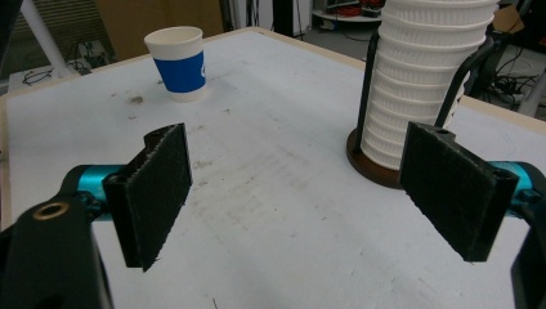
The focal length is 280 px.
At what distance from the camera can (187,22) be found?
6.026 feet

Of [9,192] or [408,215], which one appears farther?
[9,192]

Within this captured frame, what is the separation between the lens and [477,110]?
0.375 meters

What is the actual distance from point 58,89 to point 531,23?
9.963ft

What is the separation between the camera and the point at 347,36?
2.610 meters

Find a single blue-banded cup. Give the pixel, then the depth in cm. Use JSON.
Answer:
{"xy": [178, 63], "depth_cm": 38.2}

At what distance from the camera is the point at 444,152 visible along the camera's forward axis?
8.6 centimetres

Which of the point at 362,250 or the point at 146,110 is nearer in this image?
the point at 362,250

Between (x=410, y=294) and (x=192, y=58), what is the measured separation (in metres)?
0.367

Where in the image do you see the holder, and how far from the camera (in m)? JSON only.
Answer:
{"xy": [371, 170], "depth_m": 0.279}

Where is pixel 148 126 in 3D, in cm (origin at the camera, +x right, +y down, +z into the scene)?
(-16.9, -3.7, 37.9)

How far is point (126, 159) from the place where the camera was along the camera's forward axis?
327 millimetres

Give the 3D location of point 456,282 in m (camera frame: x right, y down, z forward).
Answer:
(0.132, 0.093, 0.200)

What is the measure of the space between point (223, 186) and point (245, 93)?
20.1 centimetres

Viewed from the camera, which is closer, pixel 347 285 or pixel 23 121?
pixel 347 285

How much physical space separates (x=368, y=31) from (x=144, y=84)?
8.852ft

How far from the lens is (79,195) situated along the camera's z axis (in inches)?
2.89

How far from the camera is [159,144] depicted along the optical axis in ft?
0.278

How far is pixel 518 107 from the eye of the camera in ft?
4.946
